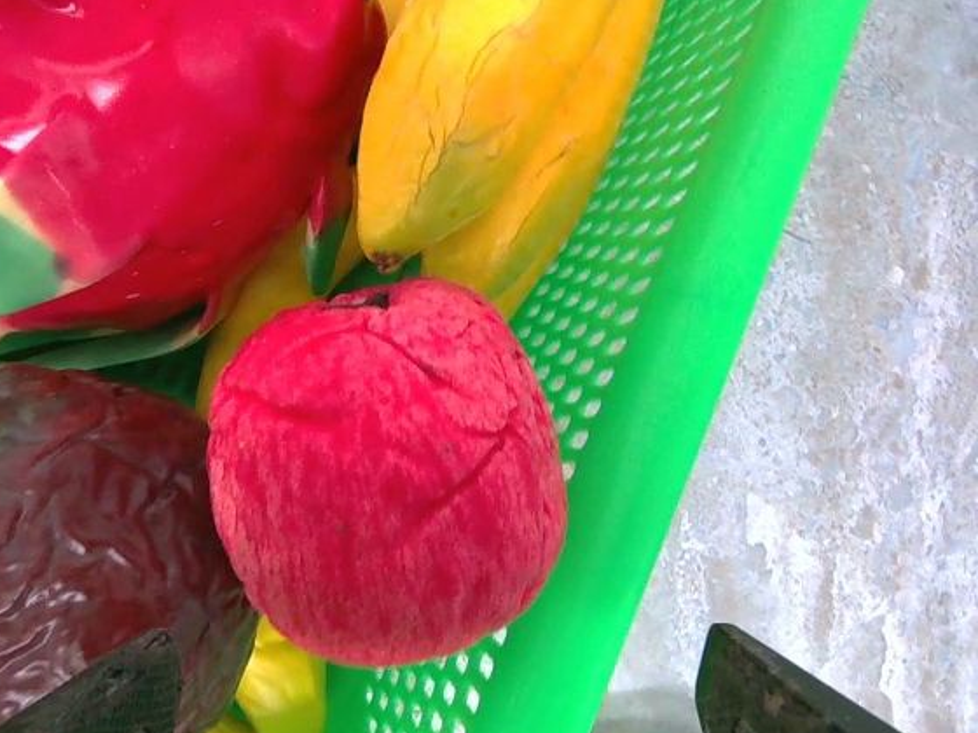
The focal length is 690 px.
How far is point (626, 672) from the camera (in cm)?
22.4
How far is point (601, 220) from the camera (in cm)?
17.3
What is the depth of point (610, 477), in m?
0.132
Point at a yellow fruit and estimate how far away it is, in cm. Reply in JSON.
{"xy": [489, 117], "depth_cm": 11.7}
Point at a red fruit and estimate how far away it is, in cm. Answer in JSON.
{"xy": [386, 468], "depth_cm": 10.0}
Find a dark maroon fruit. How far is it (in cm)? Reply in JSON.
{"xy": [37, 554], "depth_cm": 11.3}
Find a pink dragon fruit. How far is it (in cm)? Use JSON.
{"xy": [89, 152], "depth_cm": 11.4}
